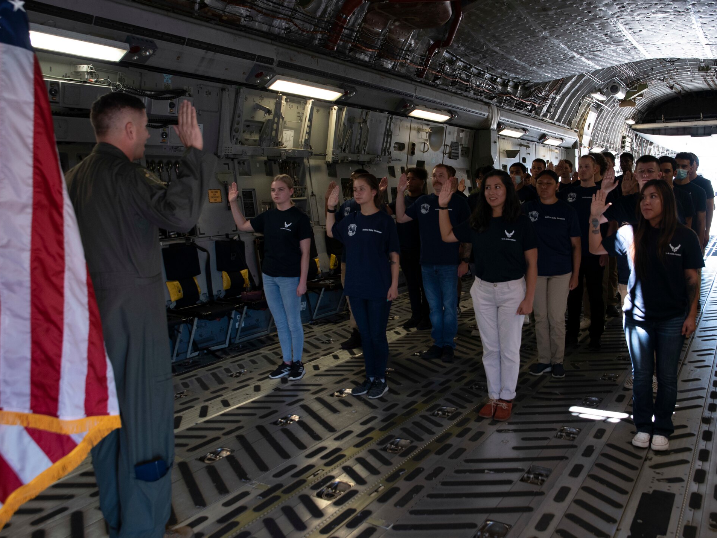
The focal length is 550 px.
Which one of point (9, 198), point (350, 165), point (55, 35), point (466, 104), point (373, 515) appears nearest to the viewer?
point (9, 198)

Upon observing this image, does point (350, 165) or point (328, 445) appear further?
point (350, 165)

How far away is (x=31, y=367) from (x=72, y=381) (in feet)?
0.50

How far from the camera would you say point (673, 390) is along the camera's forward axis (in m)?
3.72

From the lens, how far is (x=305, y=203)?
8.43m

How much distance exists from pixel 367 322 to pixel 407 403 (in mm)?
793

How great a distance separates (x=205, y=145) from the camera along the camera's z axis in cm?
698

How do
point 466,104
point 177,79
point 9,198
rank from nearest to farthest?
point 9,198 → point 177,79 → point 466,104

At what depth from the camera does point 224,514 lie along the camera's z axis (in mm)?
3204

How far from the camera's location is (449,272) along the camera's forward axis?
5.95 meters

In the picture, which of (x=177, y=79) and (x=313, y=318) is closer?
(x=177, y=79)

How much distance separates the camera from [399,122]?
10.3m

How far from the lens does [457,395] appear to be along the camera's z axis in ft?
16.4

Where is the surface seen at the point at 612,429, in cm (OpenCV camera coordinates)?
(193, 122, 419)

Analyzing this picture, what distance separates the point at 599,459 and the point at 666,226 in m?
1.61

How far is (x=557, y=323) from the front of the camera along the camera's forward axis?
5.41 meters

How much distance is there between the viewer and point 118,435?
103 inches

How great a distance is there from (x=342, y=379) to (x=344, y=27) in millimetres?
4965

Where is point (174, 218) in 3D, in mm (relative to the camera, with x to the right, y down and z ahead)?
(-838, -232, 2495)

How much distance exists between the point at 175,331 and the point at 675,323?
16.2 ft

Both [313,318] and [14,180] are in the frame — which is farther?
[313,318]

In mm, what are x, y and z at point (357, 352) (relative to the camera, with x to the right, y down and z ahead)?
(-9, 984, 6492)

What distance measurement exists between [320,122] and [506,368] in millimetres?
5496
